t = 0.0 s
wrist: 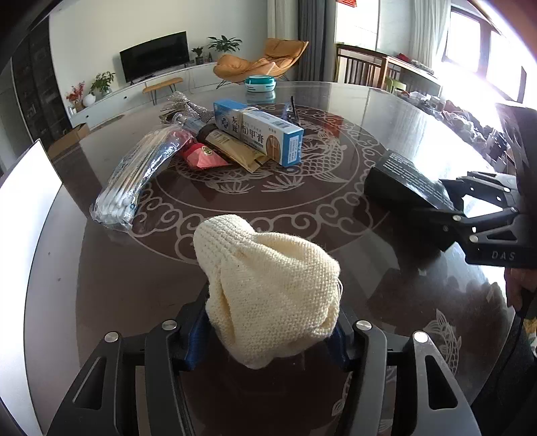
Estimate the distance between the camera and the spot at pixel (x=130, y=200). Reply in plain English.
It's about 6.0 inches away.

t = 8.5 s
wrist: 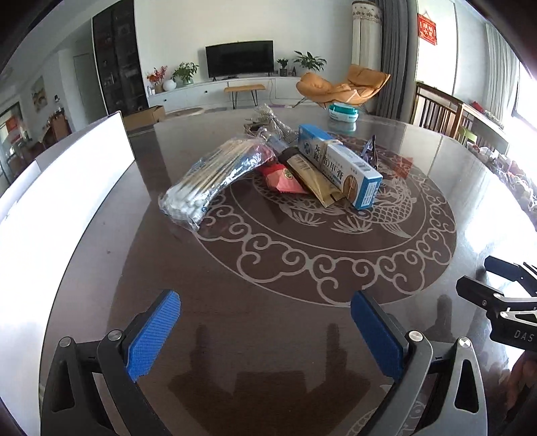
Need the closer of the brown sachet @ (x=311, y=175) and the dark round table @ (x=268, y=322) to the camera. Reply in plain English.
The dark round table.

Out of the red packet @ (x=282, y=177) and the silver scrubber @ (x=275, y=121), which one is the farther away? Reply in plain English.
The silver scrubber is deeper.

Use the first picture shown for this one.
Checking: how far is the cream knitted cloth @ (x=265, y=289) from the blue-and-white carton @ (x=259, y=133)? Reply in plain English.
6.8 inches or so.

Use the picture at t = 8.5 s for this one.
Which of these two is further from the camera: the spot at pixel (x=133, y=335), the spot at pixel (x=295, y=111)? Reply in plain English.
It would be the spot at pixel (x=295, y=111).

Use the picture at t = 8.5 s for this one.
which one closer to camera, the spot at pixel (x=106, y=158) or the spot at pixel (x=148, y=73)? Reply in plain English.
Should be the spot at pixel (x=106, y=158).

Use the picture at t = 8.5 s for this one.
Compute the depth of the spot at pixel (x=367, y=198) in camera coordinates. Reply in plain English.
Depth: 7.4 inches.

